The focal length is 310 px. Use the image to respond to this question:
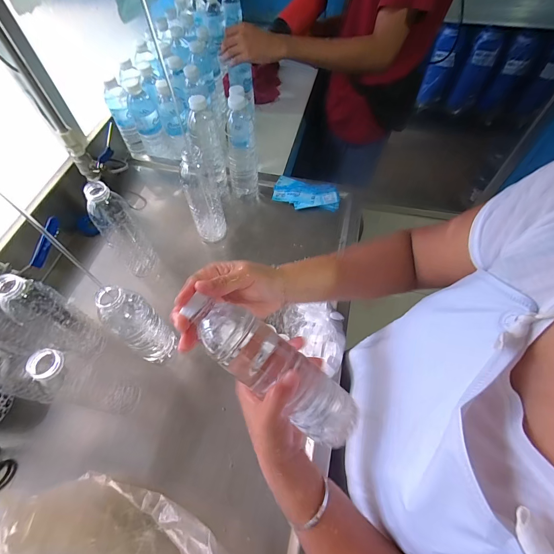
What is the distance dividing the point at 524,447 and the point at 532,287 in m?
0.108

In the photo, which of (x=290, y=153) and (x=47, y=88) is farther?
(x=290, y=153)

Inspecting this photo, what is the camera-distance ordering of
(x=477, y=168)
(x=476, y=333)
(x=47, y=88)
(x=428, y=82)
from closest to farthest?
(x=476, y=333) < (x=47, y=88) < (x=477, y=168) < (x=428, y=82)

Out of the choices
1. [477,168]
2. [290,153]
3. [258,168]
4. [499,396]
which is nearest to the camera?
[499,396]

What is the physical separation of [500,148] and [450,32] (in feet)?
2.472

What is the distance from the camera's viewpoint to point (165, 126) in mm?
734

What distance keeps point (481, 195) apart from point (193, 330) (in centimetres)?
199.4

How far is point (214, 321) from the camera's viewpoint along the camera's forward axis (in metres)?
0.293

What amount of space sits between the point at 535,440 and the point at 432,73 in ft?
7.366

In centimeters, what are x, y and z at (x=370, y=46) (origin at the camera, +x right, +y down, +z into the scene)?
(20.9, -51.7, 70.2)

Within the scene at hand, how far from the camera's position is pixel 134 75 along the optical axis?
2.485 ft

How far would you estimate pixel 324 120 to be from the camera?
39.15 inches

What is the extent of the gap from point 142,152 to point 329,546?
86.5 cm

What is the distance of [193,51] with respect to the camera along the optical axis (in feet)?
2.601

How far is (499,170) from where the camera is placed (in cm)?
167.0

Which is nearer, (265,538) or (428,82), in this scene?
(265,538)

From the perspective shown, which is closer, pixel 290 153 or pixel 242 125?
pixel 242 125

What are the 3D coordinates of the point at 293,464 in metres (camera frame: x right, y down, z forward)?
(0.017, 0.188, 0.301)

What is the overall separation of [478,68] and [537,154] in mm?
781

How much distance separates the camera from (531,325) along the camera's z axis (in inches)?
8.18

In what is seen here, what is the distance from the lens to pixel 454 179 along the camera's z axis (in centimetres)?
175.2

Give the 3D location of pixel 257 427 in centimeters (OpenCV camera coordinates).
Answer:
(-1.9, 14.4, 28.7)

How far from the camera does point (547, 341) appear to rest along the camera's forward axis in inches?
7.89
